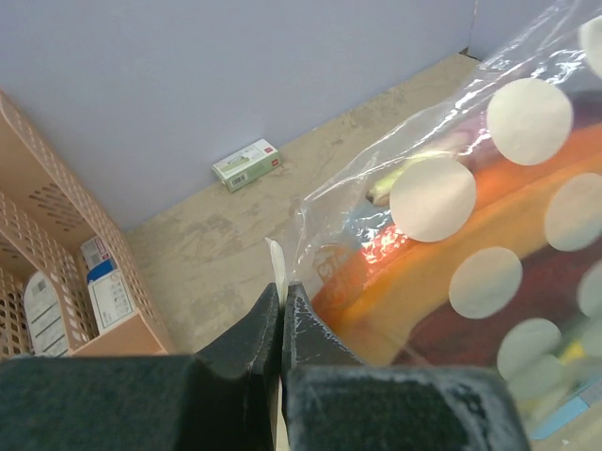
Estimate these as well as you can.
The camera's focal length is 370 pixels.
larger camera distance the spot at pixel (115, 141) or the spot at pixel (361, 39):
The spot at pixel (361, 39).
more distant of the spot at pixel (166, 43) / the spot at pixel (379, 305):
The spot at pixel (166, 43).
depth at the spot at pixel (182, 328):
49.9 cm.
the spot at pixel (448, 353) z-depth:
14.2 cm.
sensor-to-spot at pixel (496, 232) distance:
13.0 cm.
